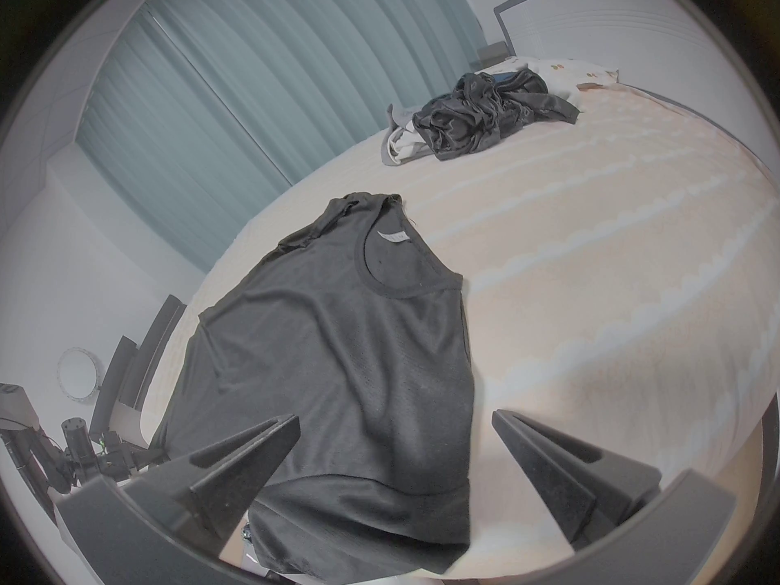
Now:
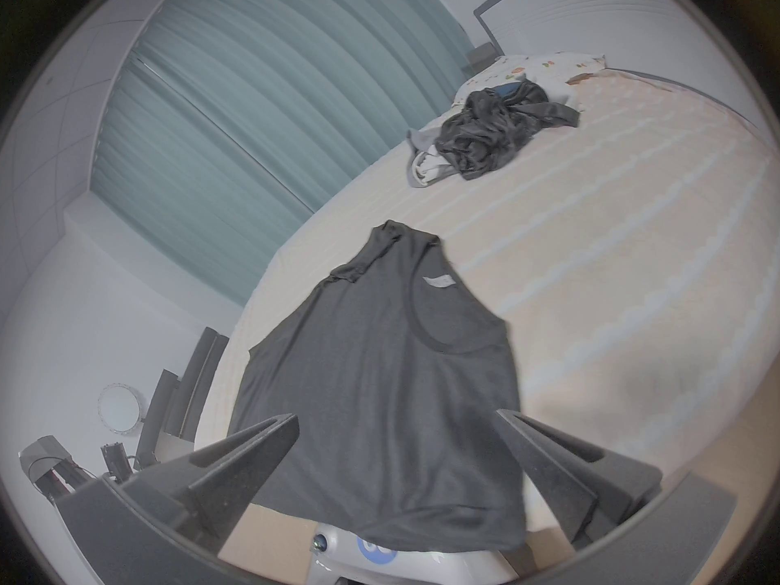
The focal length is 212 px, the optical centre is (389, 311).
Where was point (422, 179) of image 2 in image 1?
[396, 156]
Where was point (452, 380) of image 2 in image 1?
[368, 379]
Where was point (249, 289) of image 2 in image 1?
[217, 259]
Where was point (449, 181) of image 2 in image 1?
[422, 161]
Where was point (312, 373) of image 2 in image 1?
[241, 351]
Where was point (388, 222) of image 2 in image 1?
[352, 193]
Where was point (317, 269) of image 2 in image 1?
[274, 240]
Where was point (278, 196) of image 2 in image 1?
[259, 164]
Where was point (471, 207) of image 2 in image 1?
[438, 186]
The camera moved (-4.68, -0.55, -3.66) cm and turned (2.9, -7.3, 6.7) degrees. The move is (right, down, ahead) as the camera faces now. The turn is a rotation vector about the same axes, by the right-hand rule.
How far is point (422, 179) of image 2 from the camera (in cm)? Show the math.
Same point in image 1: (396, 156)
Lens distortion: too large to triangulate
Estimated depth ~ 43.4 cm
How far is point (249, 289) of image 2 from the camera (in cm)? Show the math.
Same point in image 1: (217, 259)
Lens distortion: too large to triangulate
Estimated depth ~ 217.4 cm
